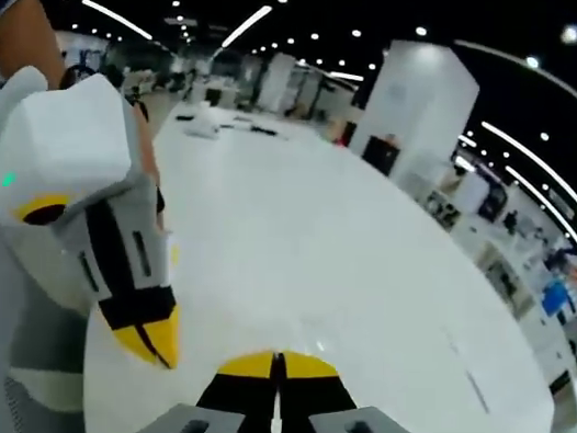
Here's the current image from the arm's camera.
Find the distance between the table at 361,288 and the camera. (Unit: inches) 14.9 inches.
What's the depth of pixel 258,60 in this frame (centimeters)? 395.3 centimeters.
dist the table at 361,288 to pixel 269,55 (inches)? 195.4 inches.
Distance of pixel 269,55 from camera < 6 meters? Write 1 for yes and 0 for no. 1
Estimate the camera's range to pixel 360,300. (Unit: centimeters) 35.2 centimeters.
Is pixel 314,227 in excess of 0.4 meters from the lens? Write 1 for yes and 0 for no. 1
